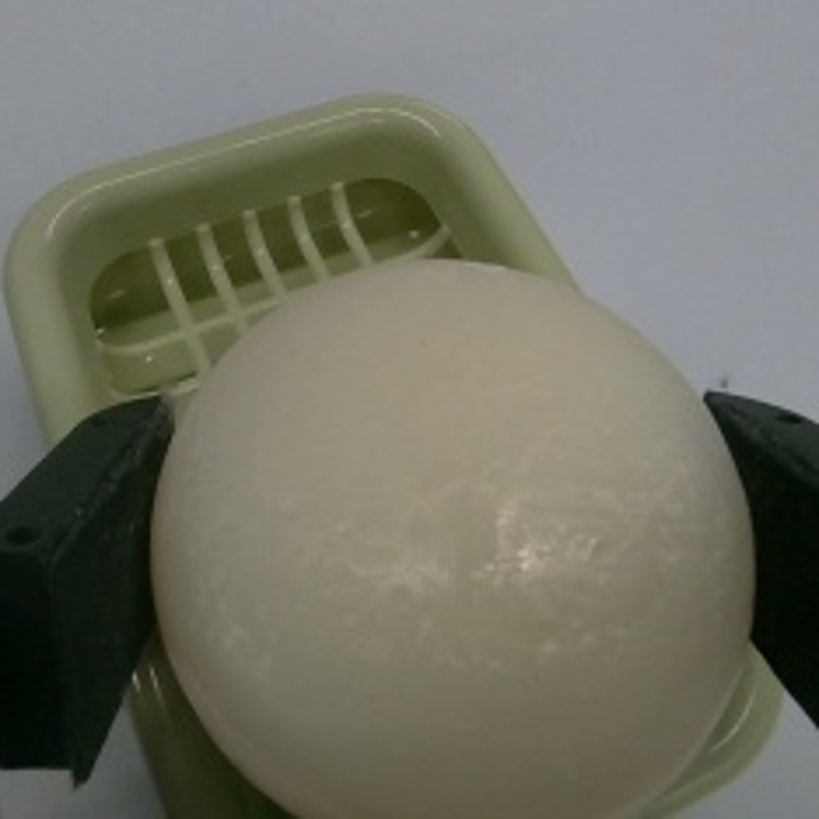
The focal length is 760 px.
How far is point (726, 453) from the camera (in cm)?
8.1
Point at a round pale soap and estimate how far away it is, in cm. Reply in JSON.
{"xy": [453, 547], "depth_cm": 6.8}
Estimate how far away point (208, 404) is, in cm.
8.2
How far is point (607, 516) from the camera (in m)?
0.071
